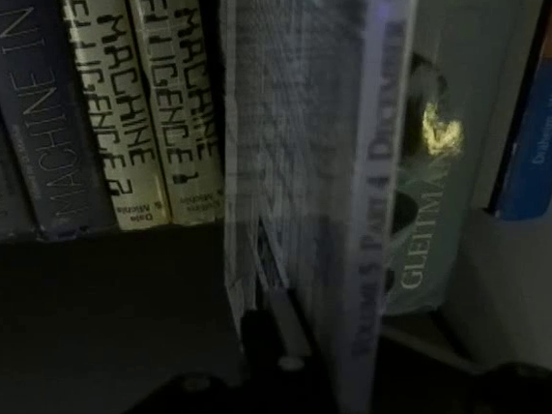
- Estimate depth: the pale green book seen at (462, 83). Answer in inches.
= 10.2
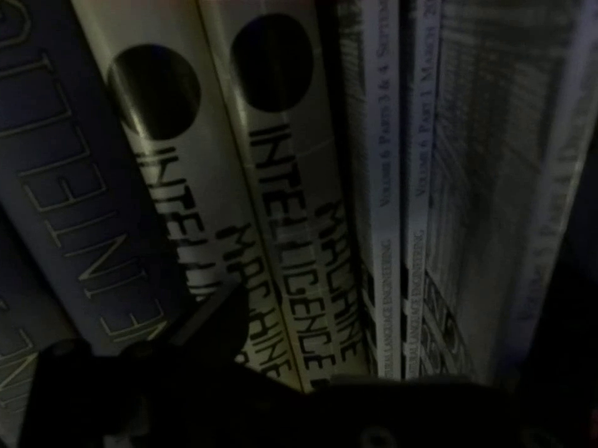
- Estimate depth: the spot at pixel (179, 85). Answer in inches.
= 4.2
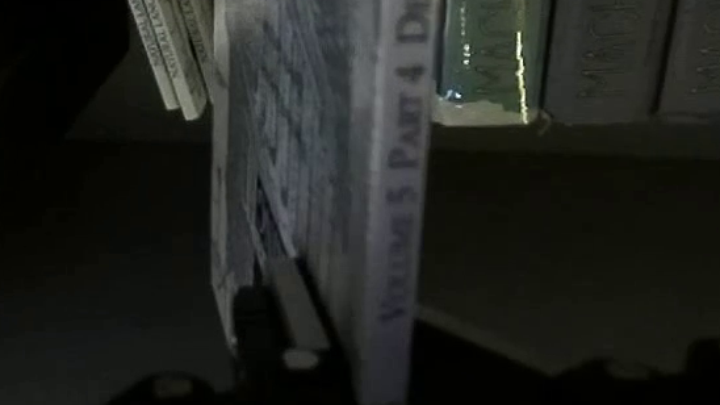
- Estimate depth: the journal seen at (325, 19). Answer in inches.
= 5.0
